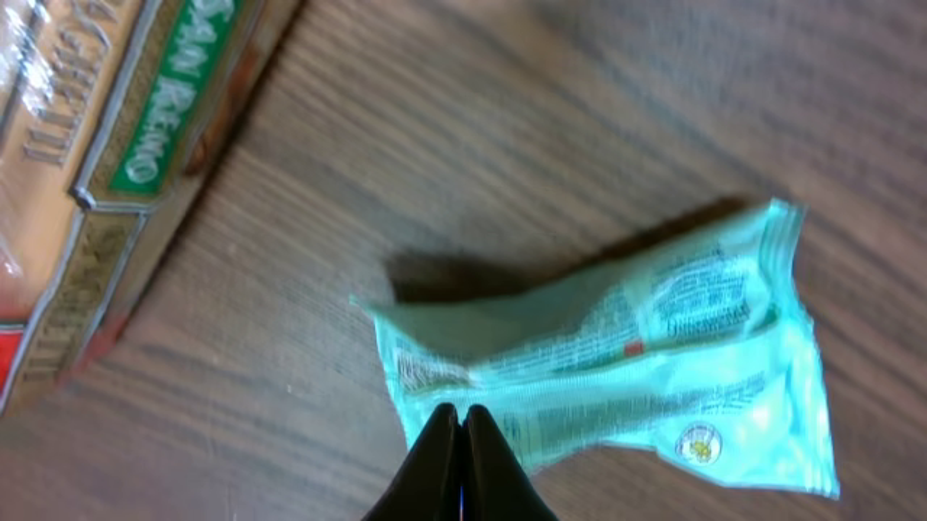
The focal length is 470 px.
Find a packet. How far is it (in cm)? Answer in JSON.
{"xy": [652, 355], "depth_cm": 12.5}
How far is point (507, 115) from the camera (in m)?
0.140
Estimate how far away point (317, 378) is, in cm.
18.1
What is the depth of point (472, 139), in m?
0.143
